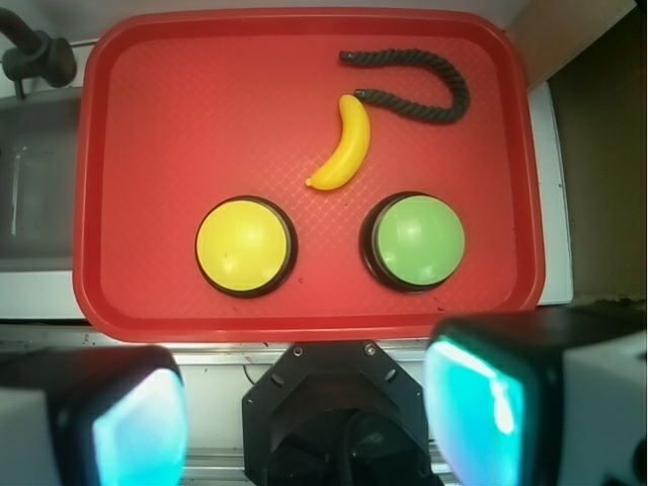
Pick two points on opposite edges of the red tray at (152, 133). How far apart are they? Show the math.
Real size: about 41.6 cm
Edges: (77, 178), (534, 172)
Size in the image = sqrt((534 - 77)^2 + (178 - 172)^2) = 457 px
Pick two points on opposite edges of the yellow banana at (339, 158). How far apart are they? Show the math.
Real size: about 8.3 cm
Edges: (326, 190), (362, 104)
Size in the image = sqrt((362 - 326)^2 + (190 - 104)^2) = 93 px
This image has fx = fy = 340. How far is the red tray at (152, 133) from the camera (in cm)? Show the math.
Depth = focal length * real size / size in the image = 340 * 41.6 / 457 = 30.9 cm
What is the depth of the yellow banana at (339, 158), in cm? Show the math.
Depth = focal length * real size / size in the image = 340 * 8.3 / 93 = 30.3 cm
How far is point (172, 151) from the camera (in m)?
0.305
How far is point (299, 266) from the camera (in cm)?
29.9
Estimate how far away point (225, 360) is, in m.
0.293
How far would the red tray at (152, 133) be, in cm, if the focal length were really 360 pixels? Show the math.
Depth = focal length * real size / size in the image = 360 * 41.6 / 457 = 32.8 cm
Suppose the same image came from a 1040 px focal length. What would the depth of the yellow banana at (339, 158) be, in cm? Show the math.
Depth = focal length * real size / size in the image = 1040 * 8.3 / 93 = 92.8 cm
